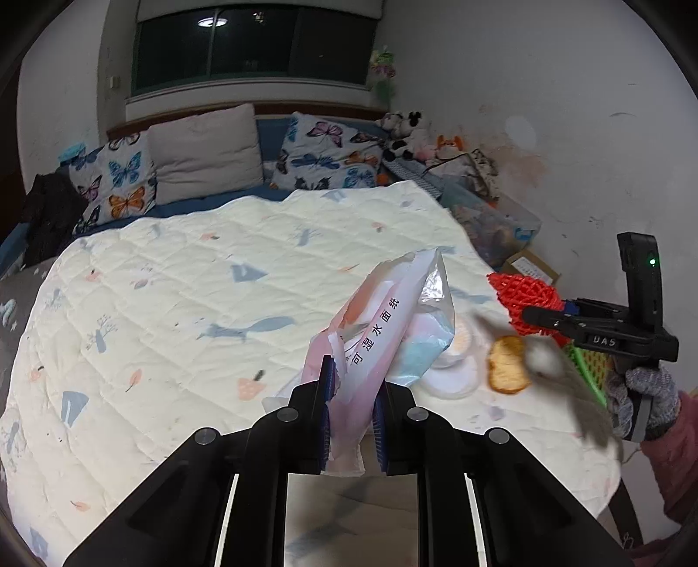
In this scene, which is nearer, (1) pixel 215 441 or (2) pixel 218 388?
(1) pixel 215 441

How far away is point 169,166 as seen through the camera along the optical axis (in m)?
1.050

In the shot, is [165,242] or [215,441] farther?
[165,242]

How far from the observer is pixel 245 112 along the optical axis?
109.1cm

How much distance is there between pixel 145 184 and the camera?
102.0cm

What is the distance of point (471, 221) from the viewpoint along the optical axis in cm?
100.9

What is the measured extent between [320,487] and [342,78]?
264.1 cm

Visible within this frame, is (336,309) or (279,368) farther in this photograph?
(336,309)

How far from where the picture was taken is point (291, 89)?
1.654 metres

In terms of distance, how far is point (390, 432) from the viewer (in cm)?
7.1

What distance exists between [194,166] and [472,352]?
1.434 m

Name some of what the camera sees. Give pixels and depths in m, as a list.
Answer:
- empty pink-and-white tissue wrapper (384,322): 0.107 m
- quilt (175,305): 0.272 m

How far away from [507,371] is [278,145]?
5.015ft

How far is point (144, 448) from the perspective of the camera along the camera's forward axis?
0.504 feet

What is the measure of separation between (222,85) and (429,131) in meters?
1.584

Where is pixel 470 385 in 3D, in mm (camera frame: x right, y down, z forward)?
(130, 95, 256)

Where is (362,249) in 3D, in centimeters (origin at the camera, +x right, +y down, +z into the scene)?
(2.0, -7.1, 40.3)

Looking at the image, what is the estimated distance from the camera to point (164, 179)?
1074mm
